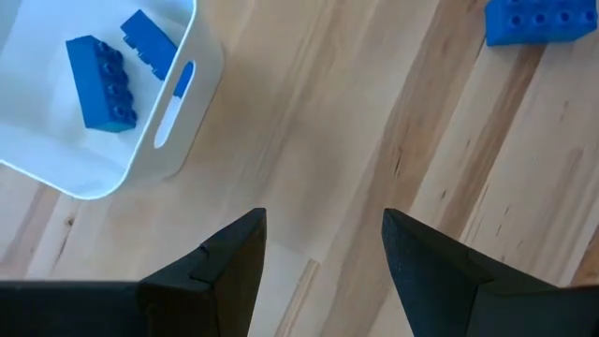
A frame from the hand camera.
Query: If the camera panned left, would the small blue studded plastic brick @ (x=96, y=60)'s distance from the centre of the view grow?
A: no
B: yes
Result: A
Query: Which side of the frame, left or right, is free of the small blue studded plastic brick @ (x=96, y=60)?
A: left
B: right
Result: B
Query: Is the claim 'the blue block @ (x=146, y=38) is not on the left side of the photo' correct?
A: no
B: yes
Result: A
Query: Poking the blue block @ (x=146, y=38) so it moves toward the image's vertical centre line: right or left side?
A: right
B: left
Result: B
